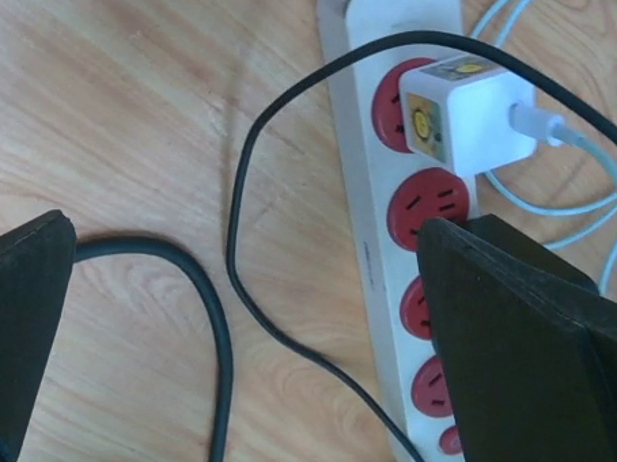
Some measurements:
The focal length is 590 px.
[request] In photo terms, if a rope tied to the charger at (466,108) is pulled rightwards, does the charger at (466,108) move toward the centre or away from the centre?
[reply] Away from the centre
[request] Looking from the camera, should the label 'the strip at (371,226) is on the left of the charger at (466,108)' be rejected?
[reply] No
